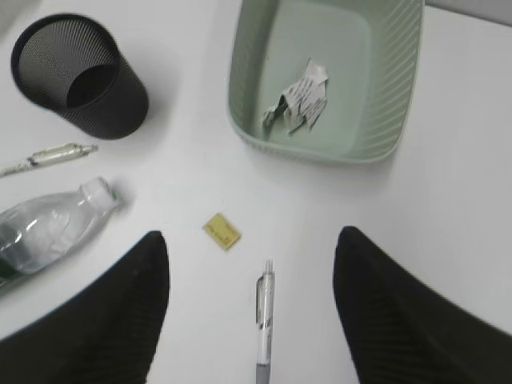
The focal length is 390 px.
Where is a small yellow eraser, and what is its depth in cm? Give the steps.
Location: (222, 232)
Opposite edges: (210, 219), (234, 243)
Size in pixels = sqrt((234 - 210)**2 + (243 - 219)**2) = 34 px
Physical size ~ 3.2 cm
Distance = focal length * physical size / size in pixels = 390 * 3.2 / 34 = 36.7 cm
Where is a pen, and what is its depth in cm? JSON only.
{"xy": [266, 283], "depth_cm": 37.1}
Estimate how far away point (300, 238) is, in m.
0.39
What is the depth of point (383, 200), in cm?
39.4
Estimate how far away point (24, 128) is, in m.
0.39
